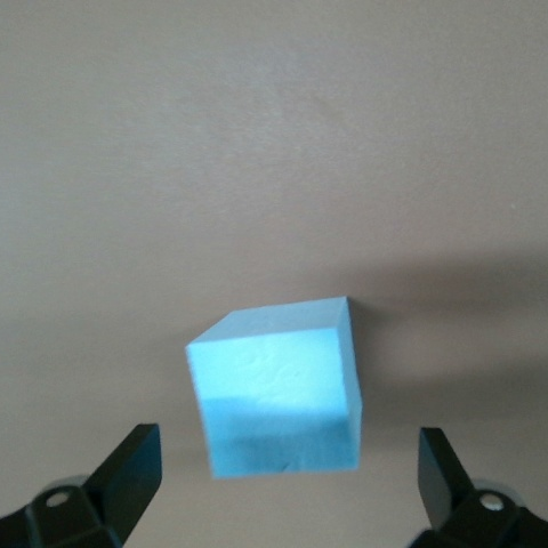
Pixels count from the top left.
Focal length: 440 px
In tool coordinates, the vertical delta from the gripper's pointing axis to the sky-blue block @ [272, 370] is 0.02 m up.
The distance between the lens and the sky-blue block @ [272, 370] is 0.17 m.
